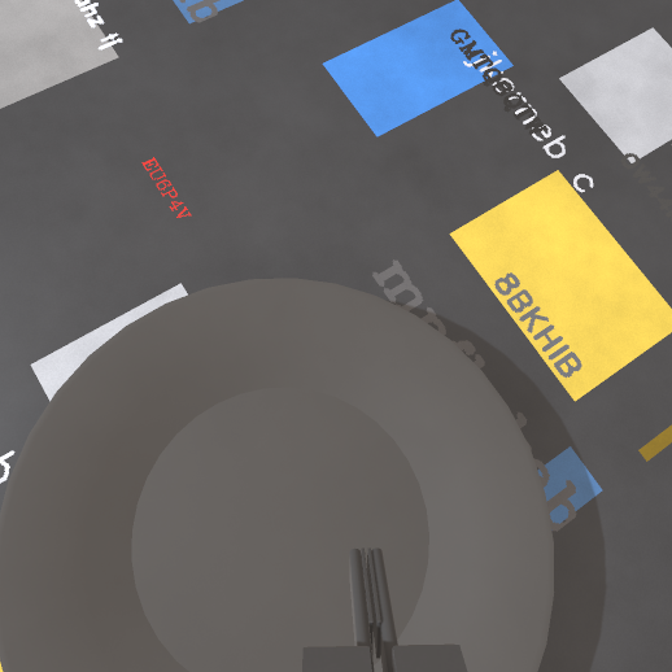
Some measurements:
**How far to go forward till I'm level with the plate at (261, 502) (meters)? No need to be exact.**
0.08 m

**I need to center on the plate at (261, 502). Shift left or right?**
Left

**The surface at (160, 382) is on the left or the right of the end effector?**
Left

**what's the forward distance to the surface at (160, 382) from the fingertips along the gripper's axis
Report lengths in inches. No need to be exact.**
4 in

